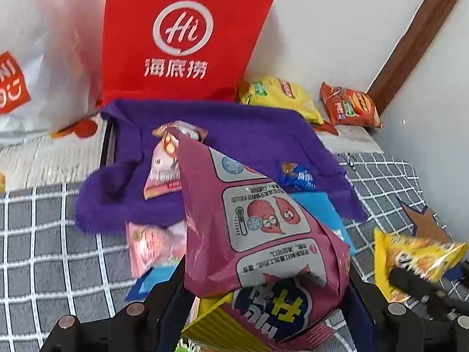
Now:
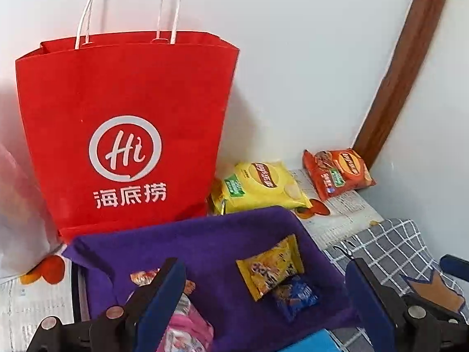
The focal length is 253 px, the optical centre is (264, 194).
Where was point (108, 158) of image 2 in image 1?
[168, 32]
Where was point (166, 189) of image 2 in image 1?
[206, 68]
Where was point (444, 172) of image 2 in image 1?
[446, 126]
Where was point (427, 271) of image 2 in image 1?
[421, 205]
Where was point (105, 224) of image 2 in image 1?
[146, 92]
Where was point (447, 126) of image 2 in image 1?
[453, 86]
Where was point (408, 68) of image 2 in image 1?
[425, 33]
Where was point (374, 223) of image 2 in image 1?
[376, 153]
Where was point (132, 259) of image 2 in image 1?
[162, 121]
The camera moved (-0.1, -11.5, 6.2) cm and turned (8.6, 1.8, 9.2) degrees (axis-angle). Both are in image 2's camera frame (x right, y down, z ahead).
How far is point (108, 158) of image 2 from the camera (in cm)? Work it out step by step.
In image 1: (168, 32)
Lens distortion: too large to triangulate
Estimated depth ≈ 23.5 cm
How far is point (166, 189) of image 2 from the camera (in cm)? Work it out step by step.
In image 1: (206, 68)
Lens distortion: too large to triangulate
Estimated depth ≈ 30.1 cm
